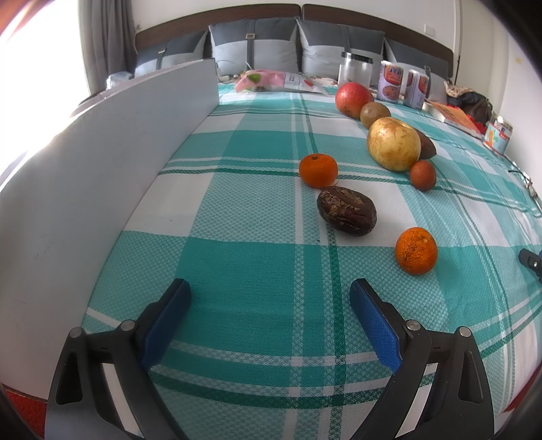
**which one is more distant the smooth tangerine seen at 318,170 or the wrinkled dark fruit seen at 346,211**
smooth tangerine

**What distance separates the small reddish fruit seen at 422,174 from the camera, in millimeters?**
160

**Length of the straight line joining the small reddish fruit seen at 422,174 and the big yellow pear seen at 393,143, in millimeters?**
42

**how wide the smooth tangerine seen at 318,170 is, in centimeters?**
3.3

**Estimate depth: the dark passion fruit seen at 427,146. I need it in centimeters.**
19.3

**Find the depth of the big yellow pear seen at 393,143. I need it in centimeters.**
16.8

